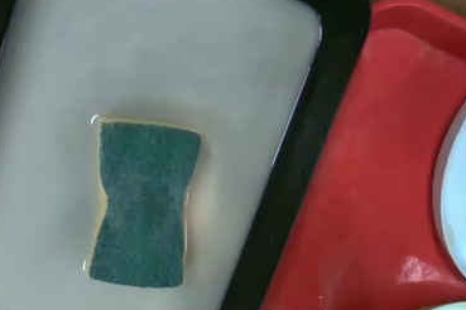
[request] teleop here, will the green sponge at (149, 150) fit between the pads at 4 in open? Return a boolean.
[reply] True
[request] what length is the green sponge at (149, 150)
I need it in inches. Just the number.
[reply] 3.5
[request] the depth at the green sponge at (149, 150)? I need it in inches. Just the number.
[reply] 8.5
